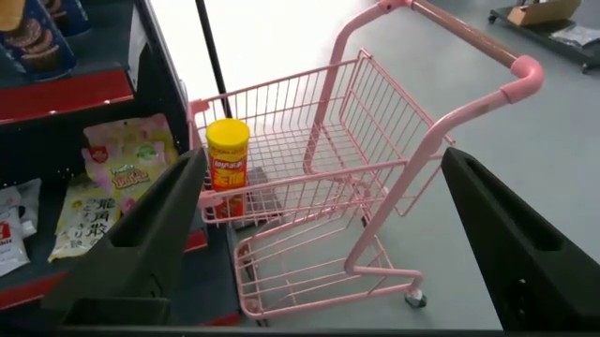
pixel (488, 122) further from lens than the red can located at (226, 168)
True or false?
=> true
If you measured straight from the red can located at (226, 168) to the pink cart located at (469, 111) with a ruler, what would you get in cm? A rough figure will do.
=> 39 centimetres
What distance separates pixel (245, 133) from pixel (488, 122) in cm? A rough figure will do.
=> 184 centimetres
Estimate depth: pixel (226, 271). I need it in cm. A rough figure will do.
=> 107 centimetres
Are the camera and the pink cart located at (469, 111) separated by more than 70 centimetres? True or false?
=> false
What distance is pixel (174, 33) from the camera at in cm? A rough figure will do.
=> 255 centimetres
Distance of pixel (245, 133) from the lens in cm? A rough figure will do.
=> 50 centimetres
